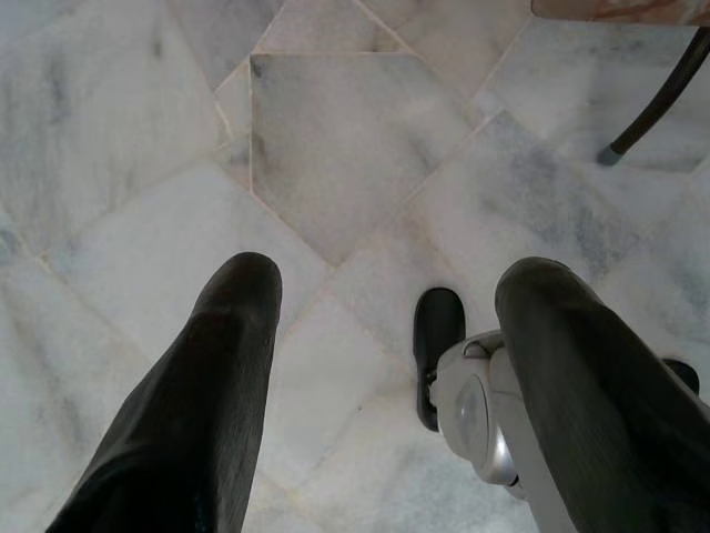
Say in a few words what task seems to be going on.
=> Unclear; the open gripper is over the floor, holding nothing
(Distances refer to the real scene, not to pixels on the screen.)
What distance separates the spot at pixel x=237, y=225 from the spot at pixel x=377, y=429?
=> The 3D distance between the spot at pixel x=237, y=225 and the spot at pixel x=377, y=429 comes to 358 mm.
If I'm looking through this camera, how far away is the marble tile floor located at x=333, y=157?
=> From the viewpoint of this photo, the marble tile floor located at x=333, y=157 is 667 mm away.
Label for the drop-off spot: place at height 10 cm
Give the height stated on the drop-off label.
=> 10 cm
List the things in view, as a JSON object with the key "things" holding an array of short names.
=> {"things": ["marble floor", "two dark gripper fingers", "white and grey device with black rounded parts", "dark curved rod with a grey tip", "edge of a reddish-brown object"]}
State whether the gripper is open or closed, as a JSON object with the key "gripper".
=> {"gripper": "open"}
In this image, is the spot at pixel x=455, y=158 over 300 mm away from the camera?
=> Yep.
